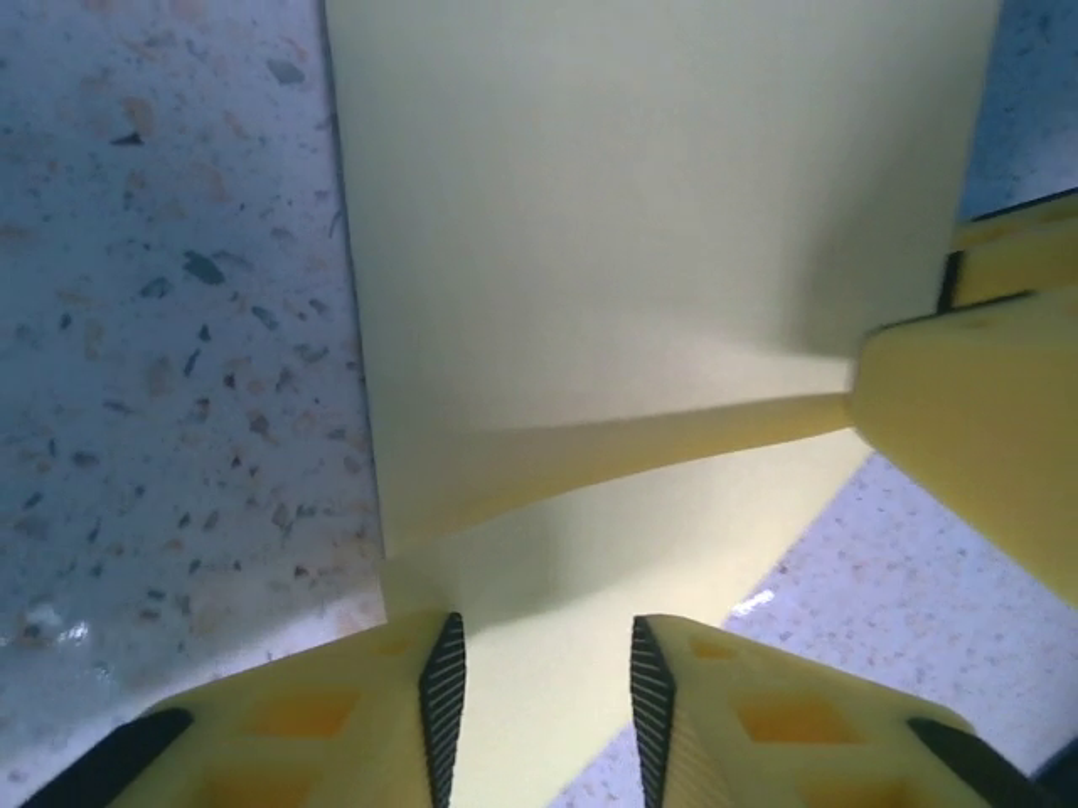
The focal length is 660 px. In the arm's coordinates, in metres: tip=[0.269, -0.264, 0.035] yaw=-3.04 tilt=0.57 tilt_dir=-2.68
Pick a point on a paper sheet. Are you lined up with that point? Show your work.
Paper sheet: pixel (630, 209)
Going straight down, the gripper lands at: (475, 567)
Gap right in the image ≈ 0.030 m
Gap up in the image ≈ 0.059 m
Image right, in the arm's axes = (cos(yaw), sin(yaw)) = (cos(-3.04), sin(-3.04)) = (-0.995, -0.101)
Image up, in the arm's axes = (-sin(yaw), cos(yaw)) = (0.101, -0.995)
Move = gap right * image right + gap up * image up = 0.030 * (-0.995, -0.101) + 0.059 * (0.101, -0.995) = (-0.024, -0.062) m
Goal = tip + move = (0.269, -0.264) + (-0.024, -0.062) = (0.245, -0.326) m
Length of the move = sqrt((-0.024)^2 + (-0.062)^2) = 0.066 m
Lined up (within 0.02 m)? 0.066 >= 0.02, so no
